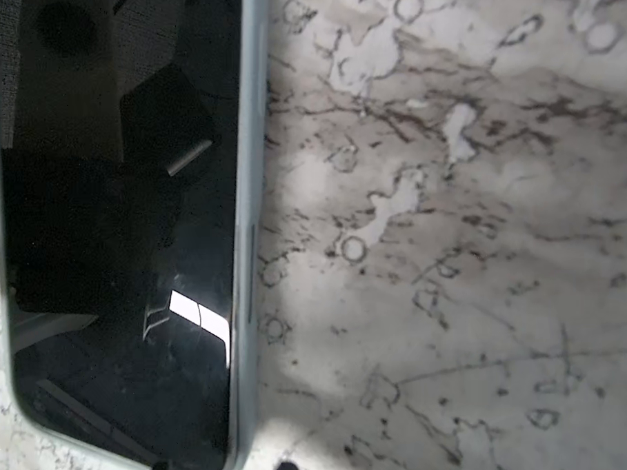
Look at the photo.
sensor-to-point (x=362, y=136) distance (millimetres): 102
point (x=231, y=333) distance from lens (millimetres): 106
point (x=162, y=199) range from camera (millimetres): 103
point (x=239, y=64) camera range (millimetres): 94
